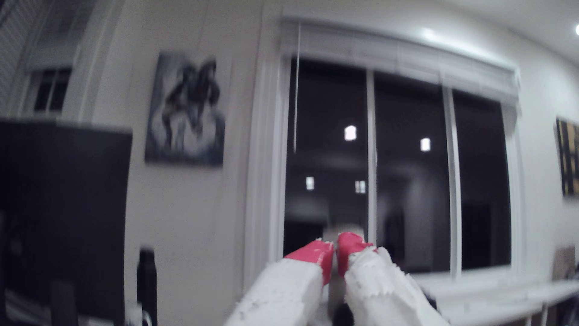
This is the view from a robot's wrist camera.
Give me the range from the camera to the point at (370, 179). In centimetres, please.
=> 172.6 cm
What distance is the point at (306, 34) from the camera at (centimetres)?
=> 170.3 cm
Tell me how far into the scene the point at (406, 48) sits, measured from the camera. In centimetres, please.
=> 177.8 cm
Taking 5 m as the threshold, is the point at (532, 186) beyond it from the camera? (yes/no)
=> No
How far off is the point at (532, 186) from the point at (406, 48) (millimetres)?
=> 1101 mm
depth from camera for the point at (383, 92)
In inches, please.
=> 71.0 in
